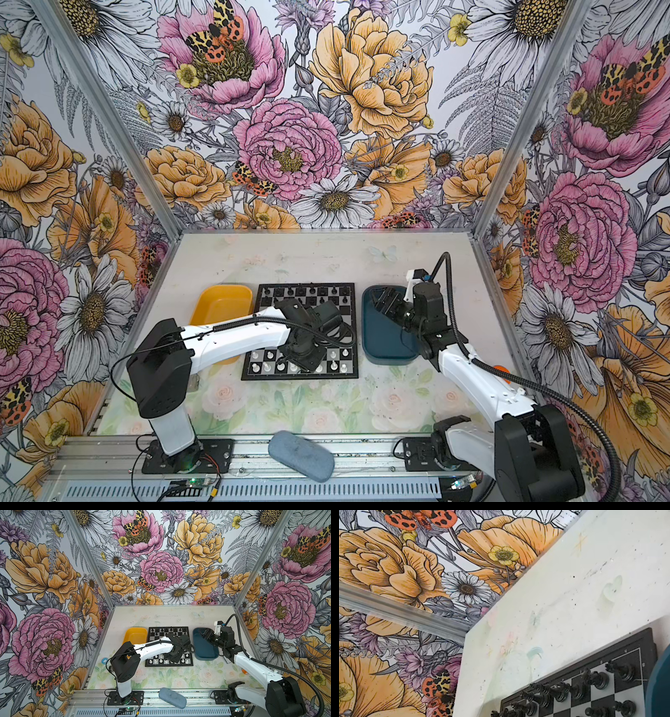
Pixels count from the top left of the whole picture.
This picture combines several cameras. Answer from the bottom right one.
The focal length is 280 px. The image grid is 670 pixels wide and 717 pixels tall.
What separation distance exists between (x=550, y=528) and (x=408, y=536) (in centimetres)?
29.1

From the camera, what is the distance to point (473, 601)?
85.1 cm

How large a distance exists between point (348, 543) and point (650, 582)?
64.6cm

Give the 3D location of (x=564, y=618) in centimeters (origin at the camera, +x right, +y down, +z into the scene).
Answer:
(9.3, 0.7, 44.2)

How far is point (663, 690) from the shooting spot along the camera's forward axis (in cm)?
17.2

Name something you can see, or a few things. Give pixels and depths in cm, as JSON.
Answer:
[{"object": "black chessmen", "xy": [561, 695], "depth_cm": 34.0}]

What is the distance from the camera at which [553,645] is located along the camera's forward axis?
44.5cm

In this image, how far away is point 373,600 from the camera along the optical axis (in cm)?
88.5

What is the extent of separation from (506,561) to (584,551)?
0.268m

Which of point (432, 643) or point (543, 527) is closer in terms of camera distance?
point (543, 527)

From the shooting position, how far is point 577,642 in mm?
389

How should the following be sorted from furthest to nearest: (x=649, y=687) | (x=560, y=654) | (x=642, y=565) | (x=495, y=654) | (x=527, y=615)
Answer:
(x=495, y=654) > (x=527, y=615) > (x=560, y=654) > (x=642, y=565) > (x=649, y=687)

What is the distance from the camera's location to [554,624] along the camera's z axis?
463 millimetres

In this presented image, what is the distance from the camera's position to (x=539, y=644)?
0.485 meters

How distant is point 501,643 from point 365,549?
0.342 metres

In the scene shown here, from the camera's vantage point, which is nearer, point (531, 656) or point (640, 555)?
point (640, 555)

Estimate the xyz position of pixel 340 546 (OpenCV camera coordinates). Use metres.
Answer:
(-0.323, -0.121, 0.747)

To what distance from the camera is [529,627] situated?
1.786 ft
